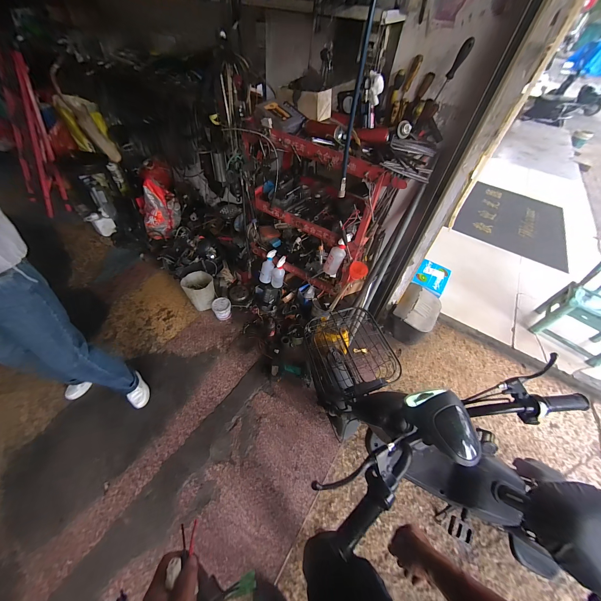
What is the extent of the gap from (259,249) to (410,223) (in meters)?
0.823

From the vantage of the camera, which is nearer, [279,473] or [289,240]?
[279,473]

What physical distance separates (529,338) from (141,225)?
9.455 ft

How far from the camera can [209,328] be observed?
159.2 cm

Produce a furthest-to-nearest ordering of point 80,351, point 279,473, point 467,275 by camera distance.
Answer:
point 467,275
point 279,473
point 80,351

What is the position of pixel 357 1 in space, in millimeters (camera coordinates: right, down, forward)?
(168, -874, 739)

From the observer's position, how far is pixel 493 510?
2.912ft

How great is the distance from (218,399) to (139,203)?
1667mm

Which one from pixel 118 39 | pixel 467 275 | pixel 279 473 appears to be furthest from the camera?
pixel 467 275

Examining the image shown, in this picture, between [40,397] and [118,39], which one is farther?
[118,39]

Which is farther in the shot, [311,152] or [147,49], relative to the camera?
[147,49]

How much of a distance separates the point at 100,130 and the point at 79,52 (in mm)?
502

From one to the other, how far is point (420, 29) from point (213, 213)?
1.553 metres

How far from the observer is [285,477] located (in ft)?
3.759

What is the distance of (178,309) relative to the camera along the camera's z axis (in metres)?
1.653

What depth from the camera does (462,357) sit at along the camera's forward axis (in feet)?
5.233

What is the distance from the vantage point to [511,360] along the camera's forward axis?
1.580 metres

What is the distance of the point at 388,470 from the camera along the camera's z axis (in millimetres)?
453

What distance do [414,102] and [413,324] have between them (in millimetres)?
1061

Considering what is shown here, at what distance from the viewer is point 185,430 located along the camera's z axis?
1.214 meters

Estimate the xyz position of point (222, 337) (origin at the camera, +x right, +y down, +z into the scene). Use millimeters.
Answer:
(-482, 231, 1563)

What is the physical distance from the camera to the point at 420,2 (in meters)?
0.792

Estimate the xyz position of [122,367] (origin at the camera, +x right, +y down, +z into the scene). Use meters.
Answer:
(-0.814, 0.307, 1.153)
